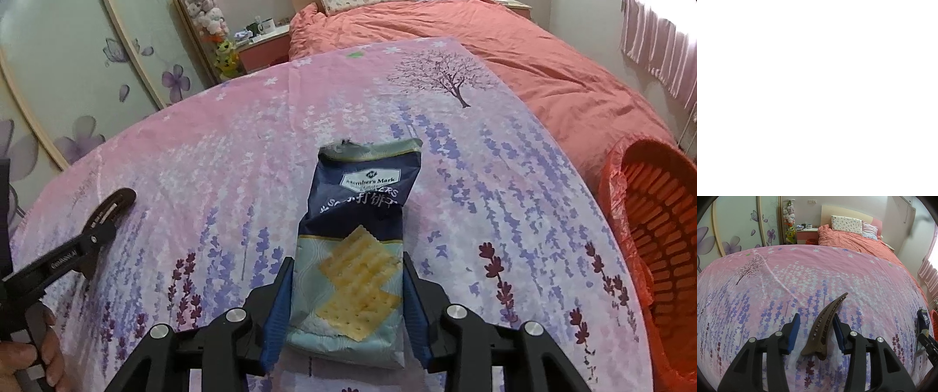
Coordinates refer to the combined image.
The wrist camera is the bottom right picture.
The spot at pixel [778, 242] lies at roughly 163.7 centimetres from the camera.
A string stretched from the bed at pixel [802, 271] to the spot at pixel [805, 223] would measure 198.1 centimetres.
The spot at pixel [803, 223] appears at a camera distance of 155.2 centimetres.
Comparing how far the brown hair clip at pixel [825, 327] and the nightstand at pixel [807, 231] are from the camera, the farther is the nightstand.
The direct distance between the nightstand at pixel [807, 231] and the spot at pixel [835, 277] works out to 170.0 centimetres.
